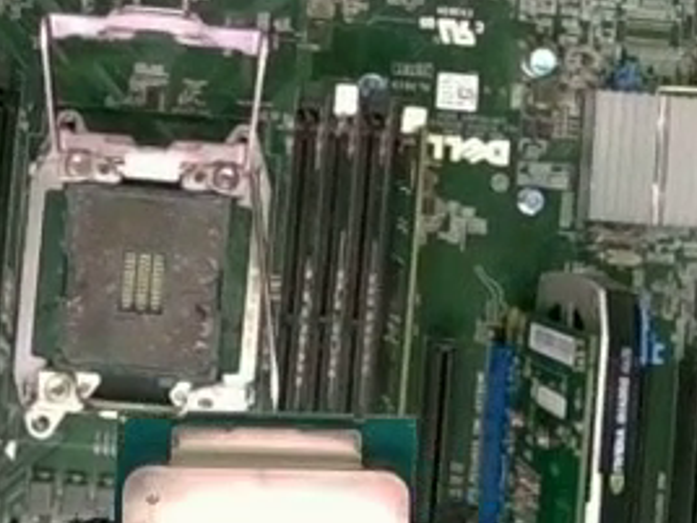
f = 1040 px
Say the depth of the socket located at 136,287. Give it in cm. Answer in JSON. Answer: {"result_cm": 32.1}
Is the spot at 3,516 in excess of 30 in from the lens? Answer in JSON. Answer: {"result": false}
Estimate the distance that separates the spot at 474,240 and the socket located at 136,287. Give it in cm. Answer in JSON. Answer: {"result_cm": 10.8}
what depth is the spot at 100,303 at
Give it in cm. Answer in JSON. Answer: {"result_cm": 32.0}
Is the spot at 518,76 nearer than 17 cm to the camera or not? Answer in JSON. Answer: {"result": false}
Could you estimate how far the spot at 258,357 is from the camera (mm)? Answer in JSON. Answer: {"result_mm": 330}
